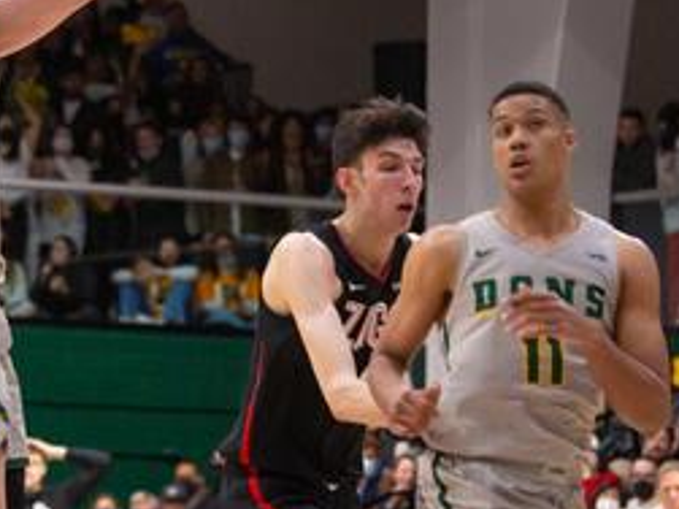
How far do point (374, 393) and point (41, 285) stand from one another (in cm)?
1708

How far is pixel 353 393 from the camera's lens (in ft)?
24.4

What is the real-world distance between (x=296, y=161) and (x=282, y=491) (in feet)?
58.6

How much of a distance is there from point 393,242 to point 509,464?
1059 mm

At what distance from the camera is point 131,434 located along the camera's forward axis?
2530 centimetres

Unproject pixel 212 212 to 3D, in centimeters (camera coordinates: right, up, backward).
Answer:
(-97, 32, -2372)

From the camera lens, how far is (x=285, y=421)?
8239 mm

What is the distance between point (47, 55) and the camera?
2746 cm

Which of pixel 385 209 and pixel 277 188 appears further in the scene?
pixel 277 188

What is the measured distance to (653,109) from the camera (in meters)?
32.3

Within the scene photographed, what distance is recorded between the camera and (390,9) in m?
32.3

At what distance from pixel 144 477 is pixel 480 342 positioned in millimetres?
18533

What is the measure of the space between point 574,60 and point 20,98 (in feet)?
19.3

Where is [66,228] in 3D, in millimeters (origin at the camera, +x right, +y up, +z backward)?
(-2095, 200, -23846)

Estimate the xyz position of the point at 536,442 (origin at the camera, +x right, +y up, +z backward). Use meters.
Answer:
(0.46, -0.44, -7.25)

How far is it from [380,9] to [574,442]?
25.1m

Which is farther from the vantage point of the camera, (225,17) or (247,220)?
(225,17)

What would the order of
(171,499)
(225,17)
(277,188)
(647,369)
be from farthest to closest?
1. (225,17)
2. (277,188)
3. (171,499)
4. (647,369)

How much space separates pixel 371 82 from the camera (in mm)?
31634

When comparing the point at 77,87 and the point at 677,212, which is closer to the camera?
the point at 677,212

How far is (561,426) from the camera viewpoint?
7.29m

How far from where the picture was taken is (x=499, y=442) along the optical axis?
7248mm

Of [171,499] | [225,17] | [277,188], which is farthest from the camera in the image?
[225,17]
